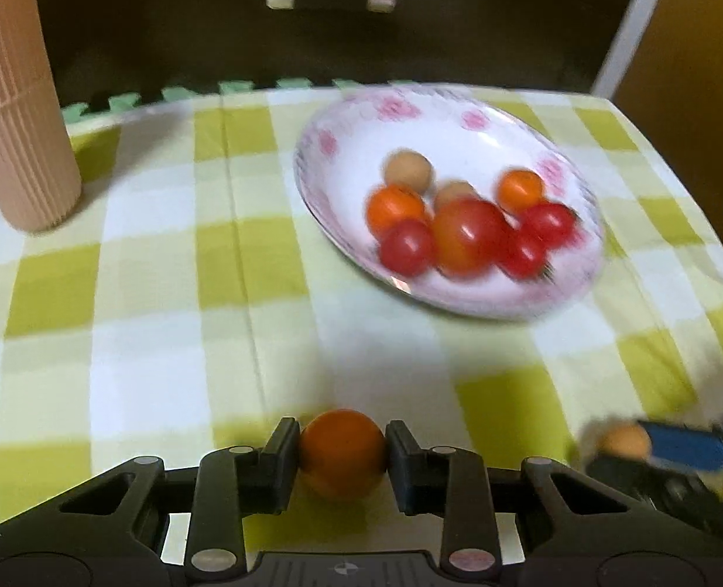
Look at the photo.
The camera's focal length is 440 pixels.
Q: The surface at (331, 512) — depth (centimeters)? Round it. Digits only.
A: 16
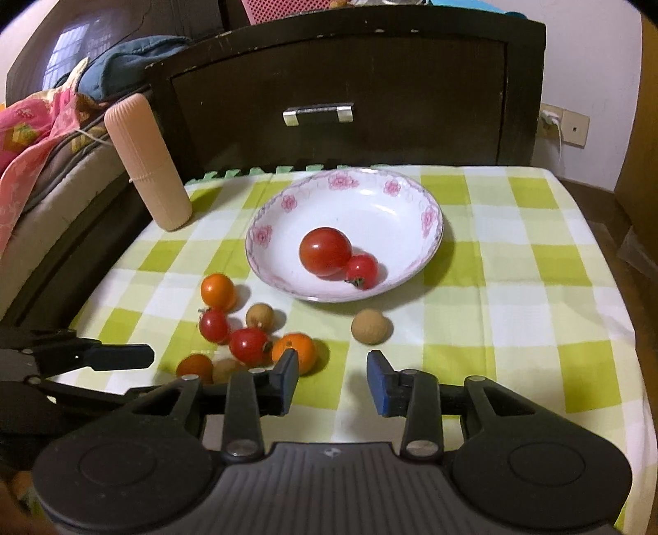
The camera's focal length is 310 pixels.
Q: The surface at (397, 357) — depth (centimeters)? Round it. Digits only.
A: 22
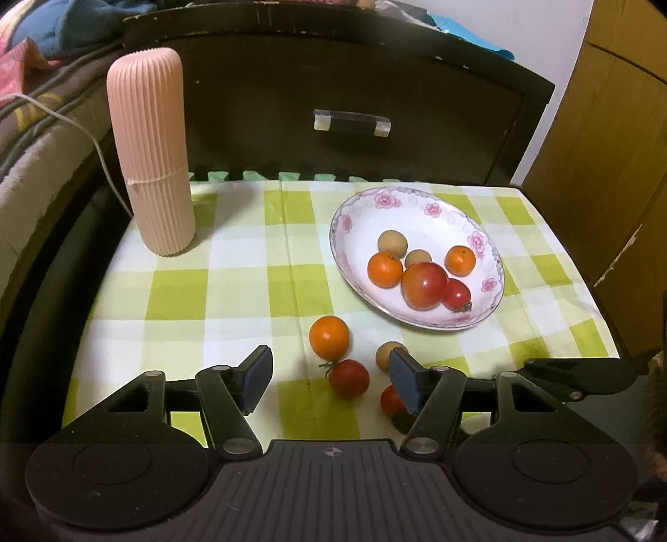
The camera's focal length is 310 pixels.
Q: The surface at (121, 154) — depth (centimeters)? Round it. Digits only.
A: 18
